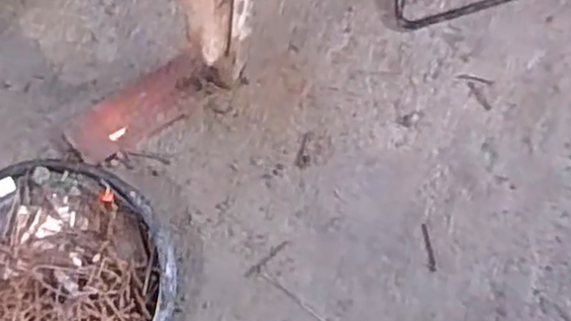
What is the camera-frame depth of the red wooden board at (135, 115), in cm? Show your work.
Edge pixels: (73, 150), (205, 71)
True size across the view ≈ 33.3 cm
Size in the image = √((205 - 73)² + (150 - 71)²) = 154 px
Focal length ≈ 720 px
Distance = focal length × true size / size in the image = 720 × 33.3 / 154 = 155.7 cm
